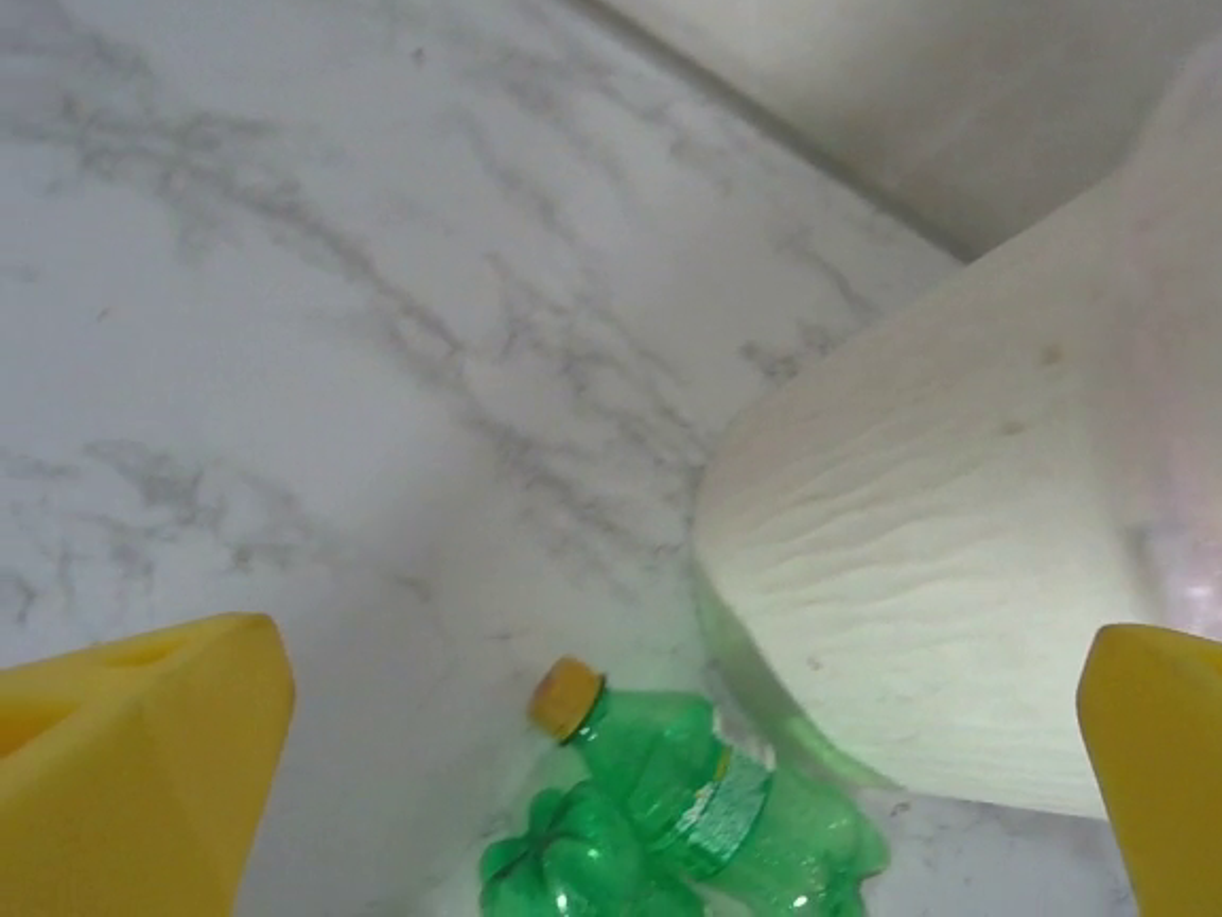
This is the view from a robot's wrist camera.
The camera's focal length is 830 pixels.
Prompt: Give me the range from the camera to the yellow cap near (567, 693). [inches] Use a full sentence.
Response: The yellow cap near (567, 693) has a depth from the camera of 12.7 inches.

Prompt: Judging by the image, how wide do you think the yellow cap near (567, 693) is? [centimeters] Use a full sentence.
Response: To grasp the yellow cap near (567, 693), the gripper must open about 2.2 centimeters.

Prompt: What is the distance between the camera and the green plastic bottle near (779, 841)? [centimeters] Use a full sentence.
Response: Looking through the camera, the green plastic bottle near (779, 841) is about 32.3 centimeters away.

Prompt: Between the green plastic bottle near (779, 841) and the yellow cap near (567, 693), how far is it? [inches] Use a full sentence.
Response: Measured in 3D, the distance from the yellow cap near (567, 693) to the green plastic bottle near (779, 841) is 4.0 inches.

